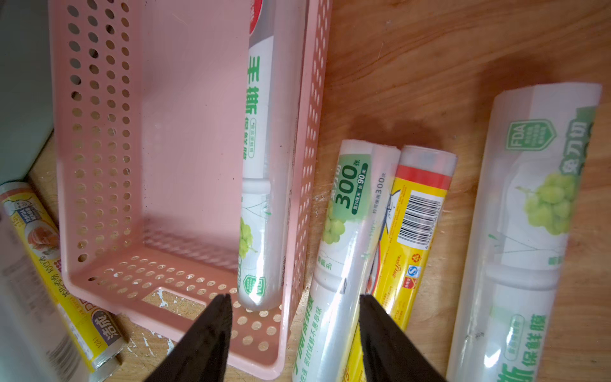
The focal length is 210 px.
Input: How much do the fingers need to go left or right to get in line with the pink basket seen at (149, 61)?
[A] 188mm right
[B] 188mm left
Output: [B] 188mm left
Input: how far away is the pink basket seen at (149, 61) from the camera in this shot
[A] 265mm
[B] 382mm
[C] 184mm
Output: [A] 265mm
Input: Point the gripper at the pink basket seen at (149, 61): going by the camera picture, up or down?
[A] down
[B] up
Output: [B] up
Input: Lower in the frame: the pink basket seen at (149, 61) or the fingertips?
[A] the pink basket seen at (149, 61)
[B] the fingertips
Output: [B] the fingertips
